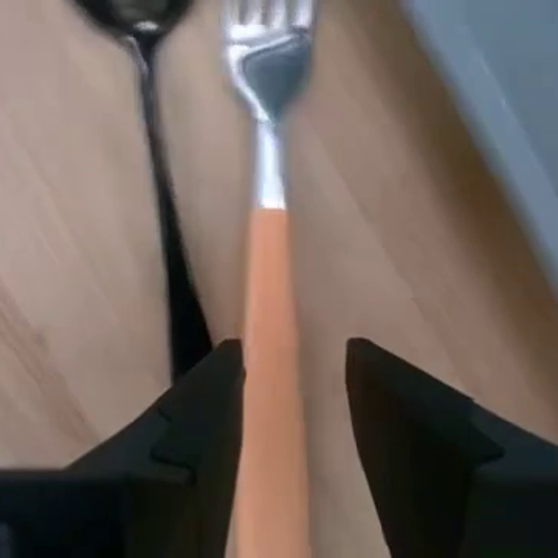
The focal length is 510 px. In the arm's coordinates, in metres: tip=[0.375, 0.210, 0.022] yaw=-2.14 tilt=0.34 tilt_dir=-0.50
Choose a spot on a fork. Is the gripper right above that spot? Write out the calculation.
Fork: at (265, 24)
Where the gripper would land: (298, 350)
Error right in the image ~ -0.009 m
Error up in the image ~ 0.082 m
Image right, in the arm's axes = (cos(yaw), sin(yaw)) = (cos(-2.14), sin(-2.14)) = (-0.539, -0.842)
Image up, in the arm's axes = (-sin(yaw), cos(yaw)) = (0.842, -0.539)
Move = error right * image right + error up * image up = -0.009 * (-0.539, -0.842) + 0.082 * (0.842, -0.539) = (0.074, -0.037) m
Goal = tip + move = (0.375, 0.210) + (0.074, -0.037) = (0.449, 0.173) m
Length of the move = sqrt(0.074**2 + (-0.037)**2) = 0.083 m
Lined up (within 0.02 m)? 0.083 >= 0.02, so no
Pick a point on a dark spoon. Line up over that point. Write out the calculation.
Dark spoon: at (141, 31)
Where the gripper would land: (298, 350)
Error right in the image ~ -0.040 m
Error up in the image ~ 0.080 m
Image right, in the arm's axes = (cos(yaw), sin(yaw)) = (cos(-2.14), sin(-2.14)) = (-0.539, -0.842)
Image up, in the arm's axes = (-sin(yaw), cos(yaw)) = (0.842, -0.539)
Move = error right * image right + error up * image up = -0.040 * (-0.539, -0.842) + 0.080 * (0.842, -0.539) = (0.089, -0.009) m
Goal = tip + move = (0.375, 0.210) + (0.089, -0.009) = (0.464, 0.201) m
Length of the move = sqrt(0.089**2 + (-0.009)**2) = 0.089 m
Lined up to begin with (within 0.02 m)? 0.089 >= 0.02, so no
